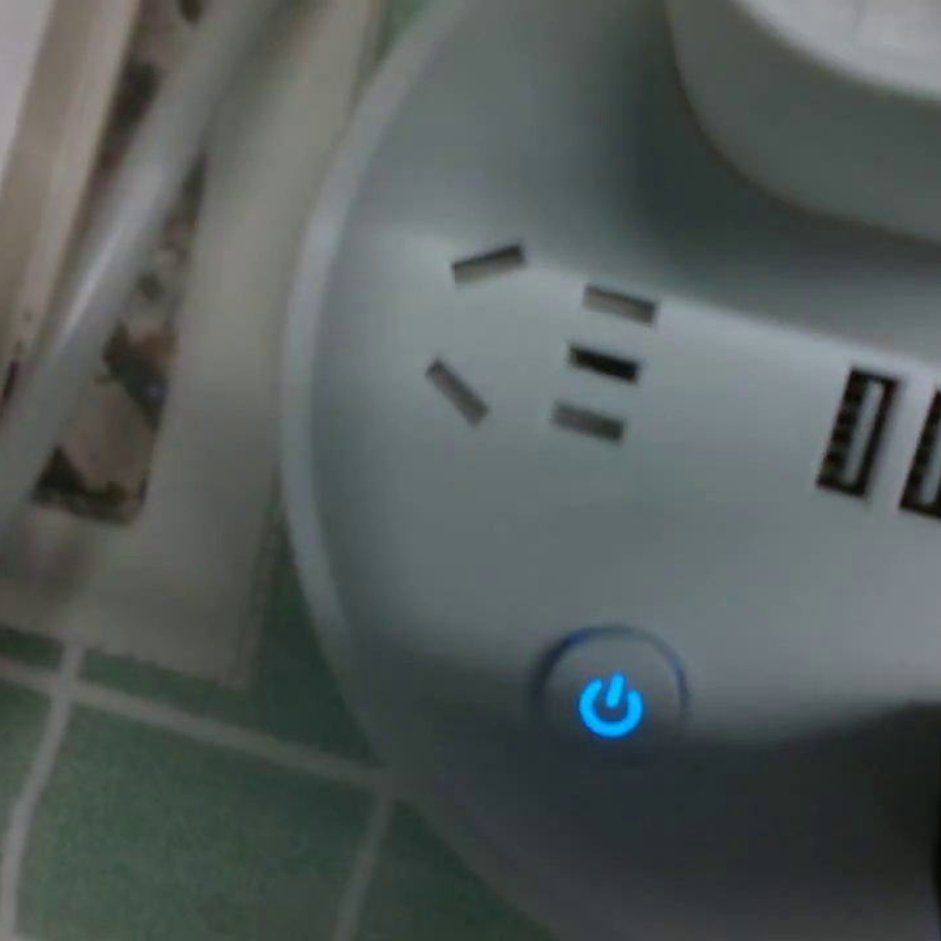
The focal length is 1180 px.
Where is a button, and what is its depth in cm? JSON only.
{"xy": [612, 684], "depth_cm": 12.5}
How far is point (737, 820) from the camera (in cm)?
12.8
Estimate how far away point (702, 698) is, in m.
0.127
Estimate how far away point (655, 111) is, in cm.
11.9
